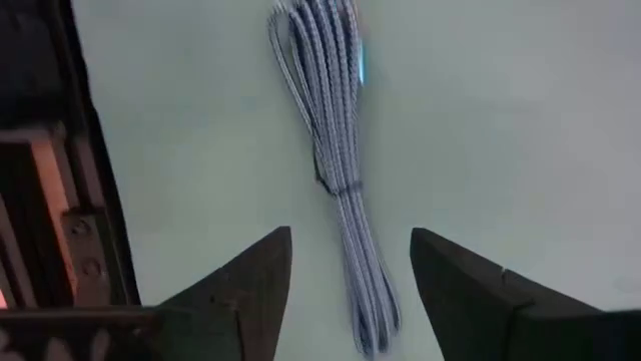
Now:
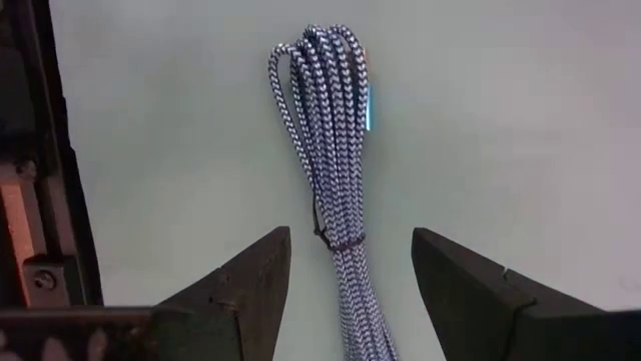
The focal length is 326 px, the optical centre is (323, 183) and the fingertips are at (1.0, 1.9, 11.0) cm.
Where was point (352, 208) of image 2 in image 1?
[349, 159]
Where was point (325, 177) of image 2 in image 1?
[323, 129]
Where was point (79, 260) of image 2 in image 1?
[108, 213]
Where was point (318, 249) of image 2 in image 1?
[321, 193]
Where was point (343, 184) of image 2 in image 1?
[339, 135]
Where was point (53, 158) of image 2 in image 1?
[79, 119]
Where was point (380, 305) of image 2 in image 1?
[378, 250]
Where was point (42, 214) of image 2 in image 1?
[73, 170]
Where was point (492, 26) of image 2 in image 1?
out of view
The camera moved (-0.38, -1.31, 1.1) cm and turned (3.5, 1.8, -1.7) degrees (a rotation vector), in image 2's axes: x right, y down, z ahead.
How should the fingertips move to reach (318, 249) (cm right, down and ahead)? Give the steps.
In image 1: (321, 193)
Lens distortion: small
Without the rotation = (321, 193) rotated by (-3.5, -1.8, 1.7) degrees = (310, 213)
Disparity in y = 213 - 249 = -36 px
Pixels from centre = 213 - 183 = 30 px
Depth = (focal length × move down - pixels from centre × move ahead) / disparity = (326 × (-1.31) - 30 × 1.1) / (-36) = (-427.06 - 33) / (-36) = -460.06 / (-36) = 12.8 cm
Right of the camera = (x - centre x) × depth / focal length = (318 - 323) × 12.8 / 326 = -0.2 cm
Down from the camera = (y - centre y) × depth / focal length = (249 - 183) × 12.8 / 326 = 2.6 cm
Offset = (right, down, depth) - fingertips = (-0.2, 2.6, 12.8) - (1.0, 1.9, 11.0) = (-1.2, 0.7, 1.8) cm
If I closed now, would that point be between the fingertips? no
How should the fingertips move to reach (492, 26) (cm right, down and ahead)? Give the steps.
In image 1: out of view, so can't triangulate
Depth ≈ 10.8 cm
Right of the camera = (x - centre x) × depth / focal length = (492 - 323) × 10.8 / 326 = 5.6 cm
Down from the camera = (y - centre y) × depth / focal length = (26 - 183) × 10.8 / 326 = -5.2 cm
Offset = (right, down, depth) - fingertips = (5.6, -5.2, 10.8) - (1.0, 1.9, 11.0) = (4.6, -7.1, -0.2) cm
If I closed now, would that point be between the fingertips? no
